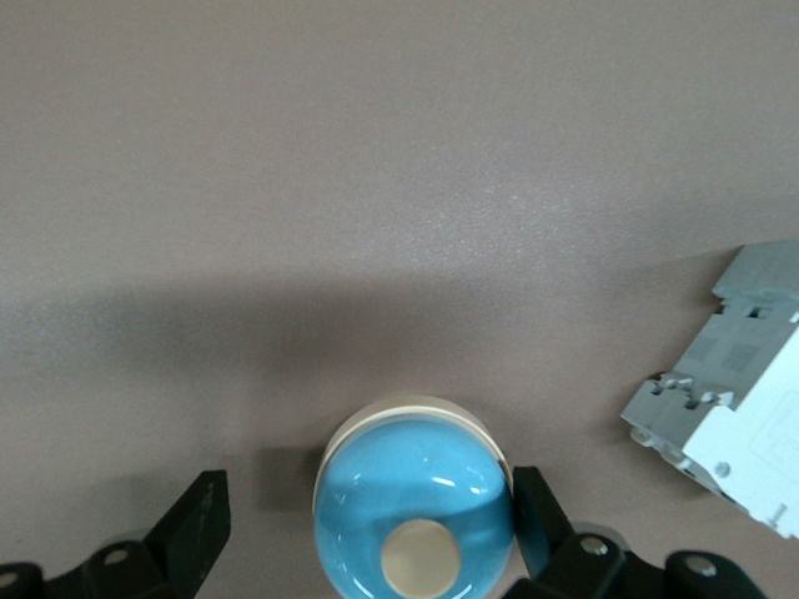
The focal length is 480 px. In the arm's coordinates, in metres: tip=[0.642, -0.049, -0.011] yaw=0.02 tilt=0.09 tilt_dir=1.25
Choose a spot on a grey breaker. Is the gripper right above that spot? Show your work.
Grey breaker: at (737, 412)
Going straight down, the gripper lands at: (370, 477)
Gap right in the image ≈ 0.099 m
Gap up in the image ≈ 0.030 m
Image right, in the arm's axes = (cos(yaw), sin(yaw)) = (cos(0.02), sin(0.02)) = (1.000, 0.020)
Image up, in the arm's axes = (-sin(yaw), cos(yaw)) = (-0.020, 1.000)
Move = gap right * image right + gap up * image up = 0.099 * (1.000, 0.020) + 0.030 * (-0.020, 1.000) = (0.098, 0.032) m
New position = tip + move = (0.642, -0.049) + (0.098, 0.032) = (0.740, -0.017) m
Length of the move = sqrt(0.098^2 + 0.032^2) = 0.103 m
Lined up (within 0.02 m)? 0.103 >= 0.02, so no
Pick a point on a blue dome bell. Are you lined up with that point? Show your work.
Blue dome bell: at (412, 518)
Going straight down, the gripper lands at: (370, 477)
Gap right in the image ≈ 0.011 m
Gap up in the image ≈ 0.005 m, ignoring height (the point only appears below the landing spot because of the viewpoint)
Image right, in the arm's axes = (cos(yaw), sin(yaw)) = (cos(0.02), sin(0.02)) = (1.000, 0.020)
Image up, in the arm's axes = (-sin(yaw), cos(yaw)) = (-0.020, 1.000)
Move = gap right * image right + gap up * image up = 0.011 * (1.000, 0.020) + 0.005 * (-0.020, 1.000) = (0.011, 0.005) m
New position = tip + move = (0.642, -0.049) + (0.011, 0.005) = (0.653, -0.044) m
Length of the move = sqrt(0.011^2 + 0.005^2) = 0.012 m
Lined up (within 0.02 m)? 0.012 < 0.02, so yes
